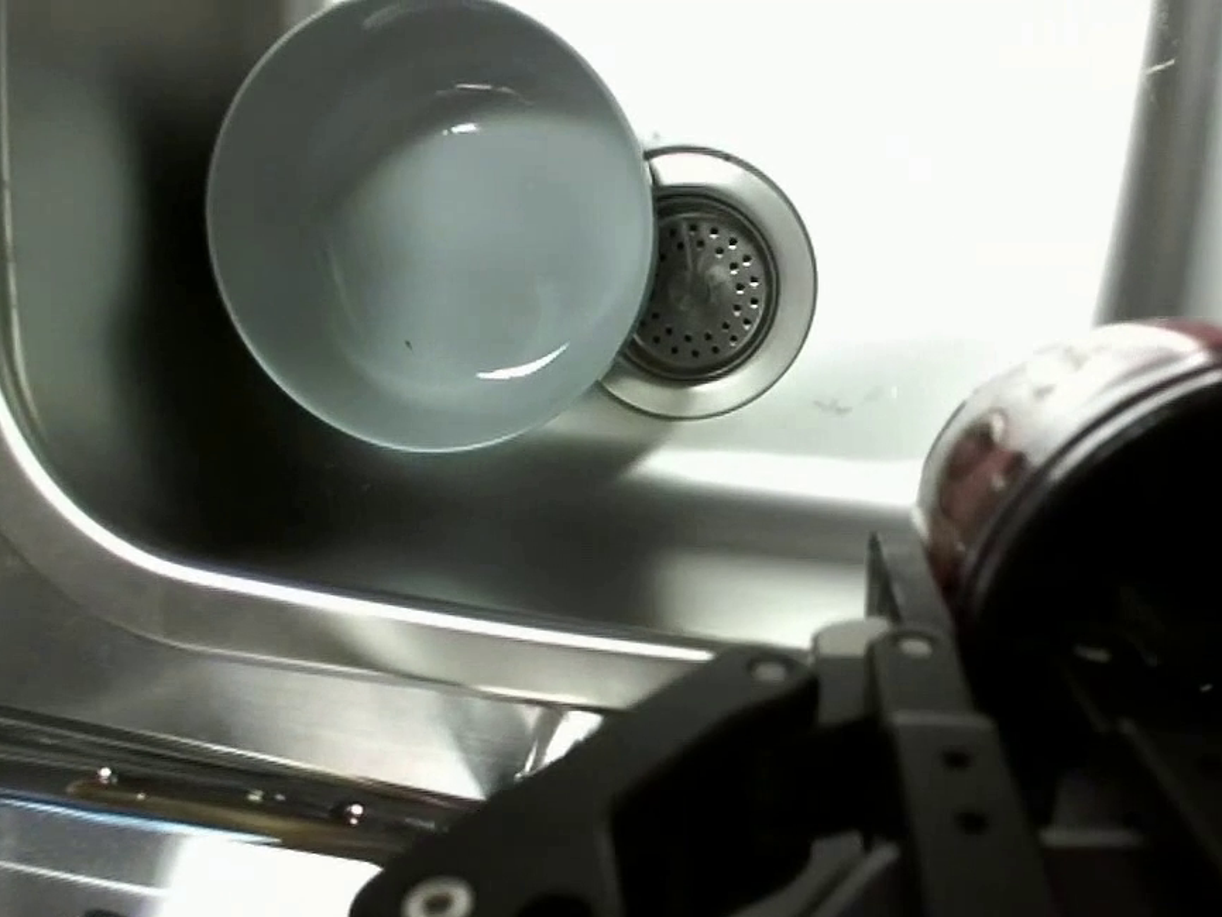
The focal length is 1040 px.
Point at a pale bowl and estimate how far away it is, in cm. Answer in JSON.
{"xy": [431, 225], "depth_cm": 46.5}
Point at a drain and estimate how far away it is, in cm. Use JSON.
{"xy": [706, 288], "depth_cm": 46.2}
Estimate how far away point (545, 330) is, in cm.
46.3
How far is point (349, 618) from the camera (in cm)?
34.2
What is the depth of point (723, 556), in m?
0.48
